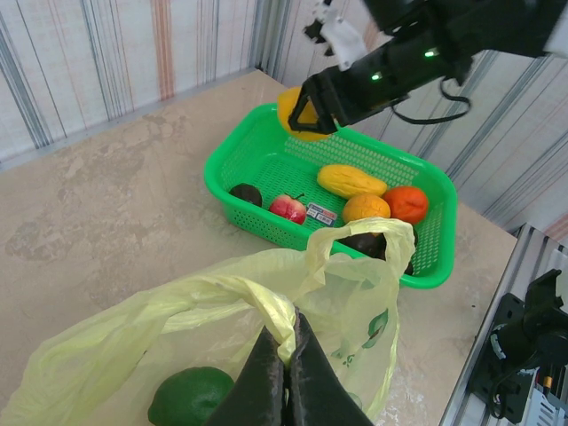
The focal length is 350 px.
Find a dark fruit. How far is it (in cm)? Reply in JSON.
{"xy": [243, 191], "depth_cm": 53.8}
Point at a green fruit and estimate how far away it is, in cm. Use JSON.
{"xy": [190, 394], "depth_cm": 34.5}
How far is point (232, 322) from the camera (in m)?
0.45
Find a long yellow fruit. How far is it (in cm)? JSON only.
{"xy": [346, 181], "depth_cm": 60.7}
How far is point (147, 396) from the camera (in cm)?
38.4
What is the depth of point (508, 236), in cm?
67.6
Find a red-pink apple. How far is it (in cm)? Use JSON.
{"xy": [285, 206], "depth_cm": 53.7}
